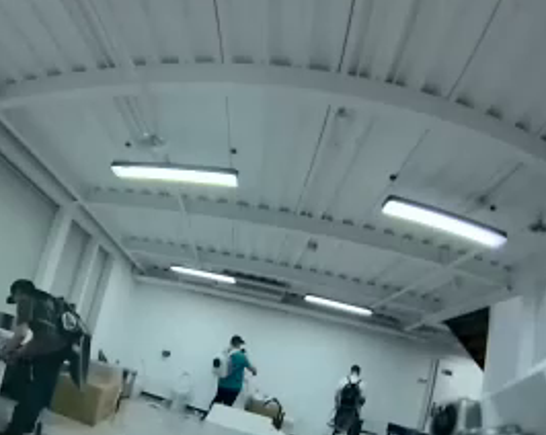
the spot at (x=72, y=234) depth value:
3.95 metres.
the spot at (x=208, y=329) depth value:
5.26 metres.
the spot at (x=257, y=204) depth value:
3.82 metres.
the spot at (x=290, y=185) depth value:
3.42 metres.
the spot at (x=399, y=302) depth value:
5.26 metres.
